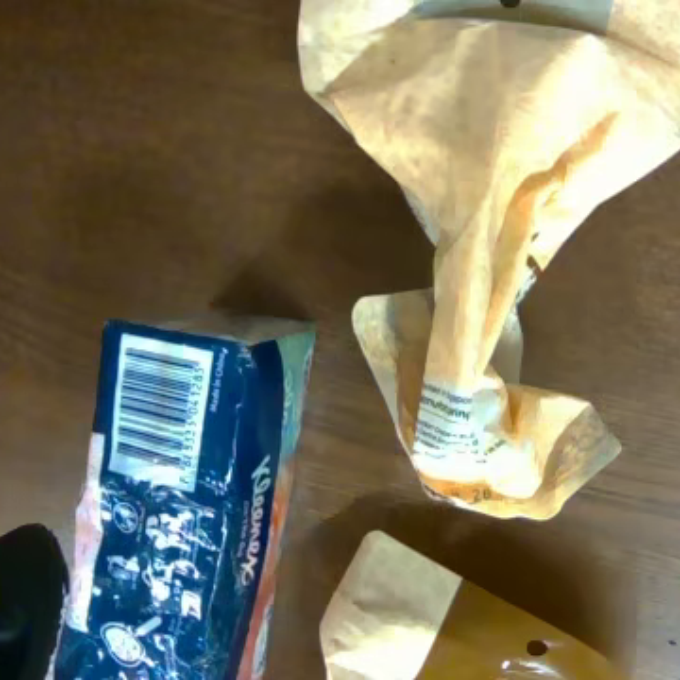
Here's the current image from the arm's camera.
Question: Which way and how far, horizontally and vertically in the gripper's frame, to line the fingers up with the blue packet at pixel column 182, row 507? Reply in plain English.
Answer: Aligning the claw with the blue packet at pixel column 182, row 507 in the end effector's frame takes 67 mm to the left and 60 mm down.

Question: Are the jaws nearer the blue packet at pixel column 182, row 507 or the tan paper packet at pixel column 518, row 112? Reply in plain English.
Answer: Measured against the blue packet at pixel column 182, row 507 and the tan paper packet at pixel column 518, row 112, the gripper tips sit closer to the blue packet.

